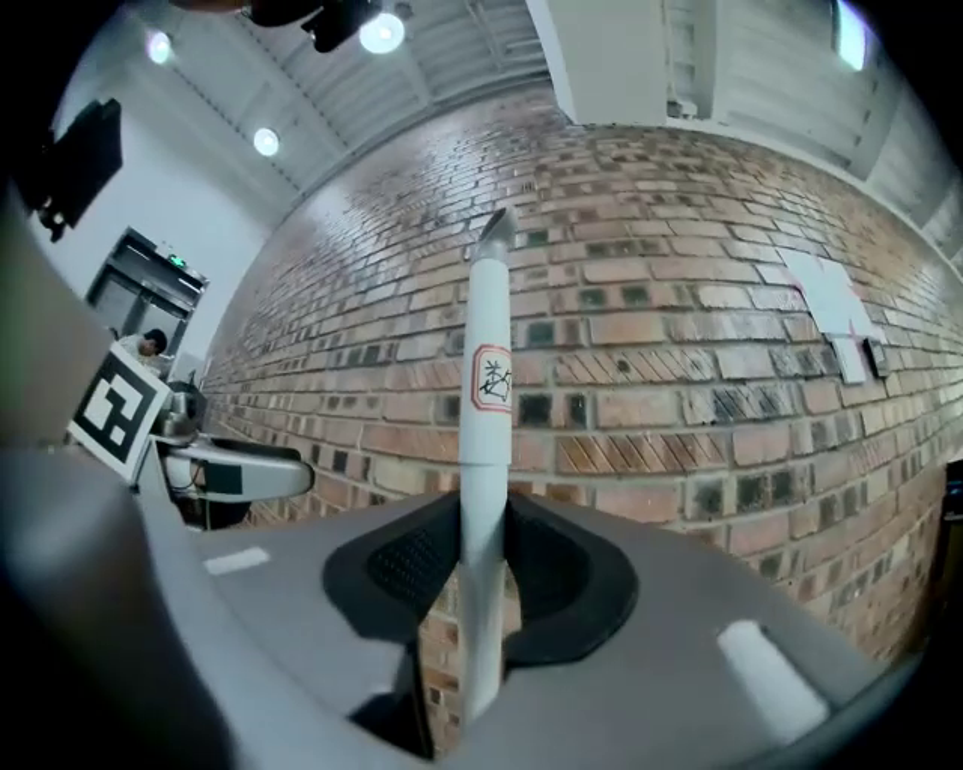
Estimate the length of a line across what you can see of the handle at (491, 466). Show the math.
Real size ≈ 2.2 cm
Edges: (459, 466), (509, 467)
Apparent size = √((509 − 459)² + (467 − 466)²) = 50 px
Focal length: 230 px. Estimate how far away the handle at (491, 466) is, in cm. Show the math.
Distance from the camera = focal length × real size ÷ apparent size = 230 × 2.2 ÷ 50 = 10.1 cm
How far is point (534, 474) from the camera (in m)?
0.291
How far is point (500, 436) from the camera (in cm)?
9.9
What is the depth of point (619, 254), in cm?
35.3
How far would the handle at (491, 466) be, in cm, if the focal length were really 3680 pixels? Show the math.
Distance from the camera = focal length × real size ÷ apparent size = 3680 × 2.2 ÷ 50 = 161.9 cm
